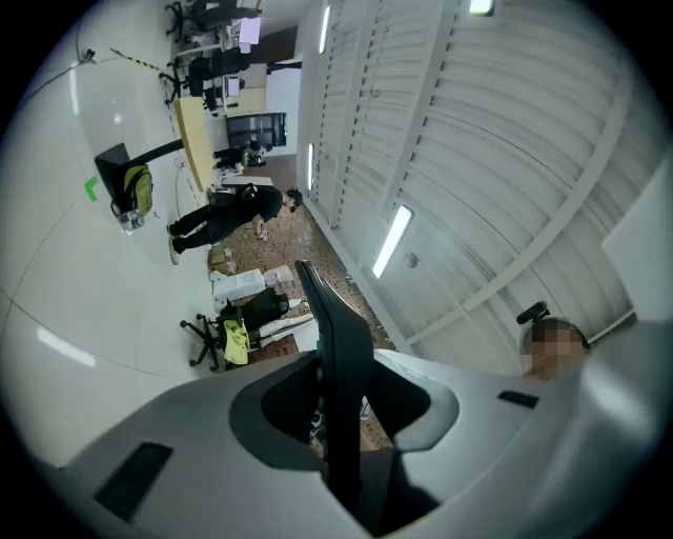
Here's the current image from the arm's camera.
Q: I need to know: is pixel [221, 328] nearer the camera than pixel [423, 200] is? (Y/N)
A: Y
Q: I need to know: is pixel [263, 199] nearer the camera than pixel [322, 233] is? (Y/N)
A: Y
Q: I need to know: is pixel [471, 183] nearer the camera than pixel [350, 297] is? (Y/N)
A: Y
Q: How far does pixel [200, 295] lie from the point of view of this shot, in metres? A rough figure will do. Just the number.
A: 1.6
Q: I want to know how far pixel [263, 199] is from pixel [350, 297]. Answer in metres. A rough figure will do. Just the number.
A: 2.0
Q: Using depth, how far is pixel [200, 295] from pixel [423, 200], in metres? A rough figure will do. Just the number.
A: 3.0
